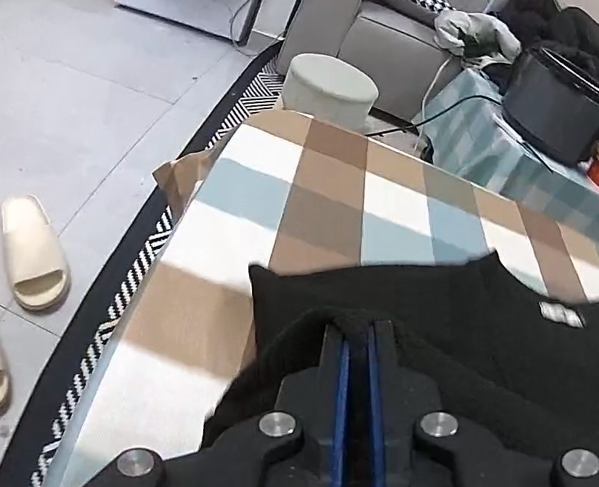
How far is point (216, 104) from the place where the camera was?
1.452 metres

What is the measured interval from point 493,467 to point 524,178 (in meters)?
1.063

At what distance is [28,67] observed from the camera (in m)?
1.244

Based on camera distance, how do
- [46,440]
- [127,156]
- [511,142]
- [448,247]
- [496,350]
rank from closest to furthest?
[496,350], [448,247], [46,440], [511,142], [127,156]

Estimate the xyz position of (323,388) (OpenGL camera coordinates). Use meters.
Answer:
(0.005, -0.032, -0.096)

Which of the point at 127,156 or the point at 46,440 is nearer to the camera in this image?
the point at 46,440

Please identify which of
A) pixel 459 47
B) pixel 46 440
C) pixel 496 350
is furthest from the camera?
pixel 459 47

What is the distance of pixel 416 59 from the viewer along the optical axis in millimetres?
1499

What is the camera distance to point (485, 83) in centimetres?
131.7

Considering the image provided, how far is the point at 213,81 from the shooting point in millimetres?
1553

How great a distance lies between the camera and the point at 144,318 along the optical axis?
0.259 m

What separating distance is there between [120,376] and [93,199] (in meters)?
0.863

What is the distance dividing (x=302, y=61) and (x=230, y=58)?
49.8 centimetres

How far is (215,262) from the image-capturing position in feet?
1.001

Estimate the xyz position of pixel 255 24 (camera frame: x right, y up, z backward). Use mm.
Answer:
(-210, 939, -1808)

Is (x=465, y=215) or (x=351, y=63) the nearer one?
(x=465, y=215)

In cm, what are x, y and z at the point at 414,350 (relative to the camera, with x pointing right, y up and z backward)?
(4.2, -4.0, -16.3)

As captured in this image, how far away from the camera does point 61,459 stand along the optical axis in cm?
18.3

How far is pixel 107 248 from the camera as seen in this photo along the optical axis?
904 mm

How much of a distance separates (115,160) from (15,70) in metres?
0.589

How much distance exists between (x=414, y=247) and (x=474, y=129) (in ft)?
2.973

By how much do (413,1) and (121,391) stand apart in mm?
1725

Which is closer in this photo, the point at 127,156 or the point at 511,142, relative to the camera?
the point at 511,142
